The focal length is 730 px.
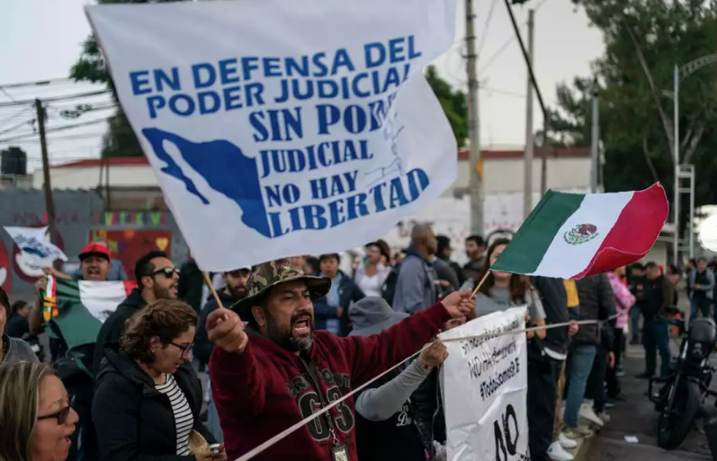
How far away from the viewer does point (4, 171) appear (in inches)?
1174

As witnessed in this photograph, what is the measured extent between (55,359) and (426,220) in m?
24.3

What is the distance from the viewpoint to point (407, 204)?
2.96 m

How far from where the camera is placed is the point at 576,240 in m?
3.93

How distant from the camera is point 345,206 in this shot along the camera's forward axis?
272 centimetres

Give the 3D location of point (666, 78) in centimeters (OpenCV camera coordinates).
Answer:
(1579, -778, 3756)

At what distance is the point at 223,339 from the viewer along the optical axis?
228 centimetres

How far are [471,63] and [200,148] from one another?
518 inches

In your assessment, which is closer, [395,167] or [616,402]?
[395,167]

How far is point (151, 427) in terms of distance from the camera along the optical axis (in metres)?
3.13

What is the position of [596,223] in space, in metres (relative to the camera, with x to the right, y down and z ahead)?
(1.29, -0.04, 3.97)

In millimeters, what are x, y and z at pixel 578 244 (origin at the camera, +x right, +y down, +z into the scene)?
(1174, 74, 3898)

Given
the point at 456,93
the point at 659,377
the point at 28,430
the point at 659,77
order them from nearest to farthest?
the point at 28,430 < the point at 659,377 < the point at 659,77 < the point at 456,93

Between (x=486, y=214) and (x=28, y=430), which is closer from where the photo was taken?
(x=28, y=430)

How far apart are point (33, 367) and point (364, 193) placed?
1290 mm

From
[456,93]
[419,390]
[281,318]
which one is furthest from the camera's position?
[456,93]

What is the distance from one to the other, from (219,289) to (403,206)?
4.05 meters

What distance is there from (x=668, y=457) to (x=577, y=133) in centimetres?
4473

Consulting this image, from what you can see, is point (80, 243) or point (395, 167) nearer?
point (395, 167)

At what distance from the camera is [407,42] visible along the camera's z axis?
2.96m

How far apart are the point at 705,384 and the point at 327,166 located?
598 cm

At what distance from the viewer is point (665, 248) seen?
38719mm

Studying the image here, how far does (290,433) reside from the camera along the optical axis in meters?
2.73
